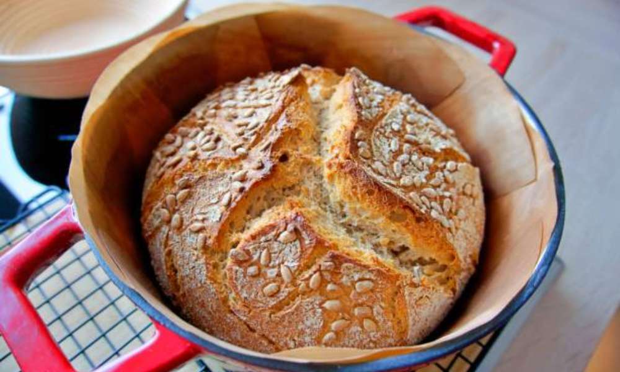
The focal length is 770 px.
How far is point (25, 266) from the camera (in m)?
0.461
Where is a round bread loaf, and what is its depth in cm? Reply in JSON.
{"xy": [312, 214], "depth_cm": 47.8}
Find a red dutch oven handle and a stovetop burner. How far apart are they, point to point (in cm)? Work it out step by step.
Red dutch oven handle: at (465, 33), depth ≈ 59.3 cm
Stovetop burner: at (45, 136), depth ≈ 61.9 cm
Gap across the image ≈ 34.1 cm
Depth gap = 61.9 - 59.3 = 2.6 cm
Straight-line distance = √(gap across the image² + depth gap²) = √(34.1² + 2.6²) = 34.2 cm
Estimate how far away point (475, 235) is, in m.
0.510
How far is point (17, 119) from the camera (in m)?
0.633
